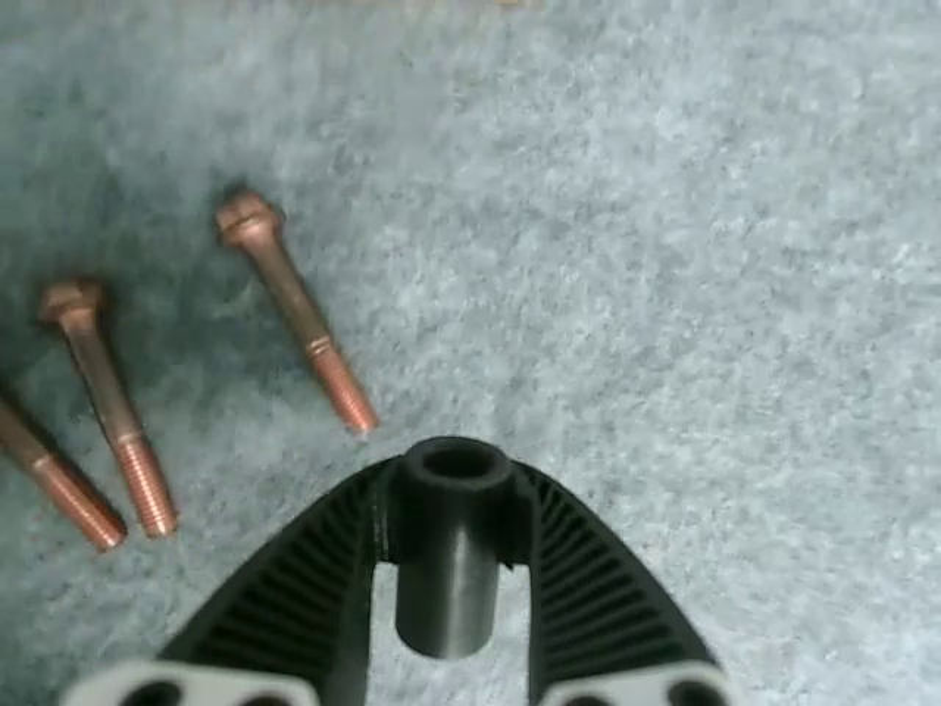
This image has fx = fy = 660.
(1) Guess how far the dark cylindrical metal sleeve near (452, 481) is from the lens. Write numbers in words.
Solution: eleven centimetres
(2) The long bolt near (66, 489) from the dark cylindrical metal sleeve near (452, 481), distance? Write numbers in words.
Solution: twelve centimetres
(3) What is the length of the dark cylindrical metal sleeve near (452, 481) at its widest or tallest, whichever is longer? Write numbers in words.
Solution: four centimetres
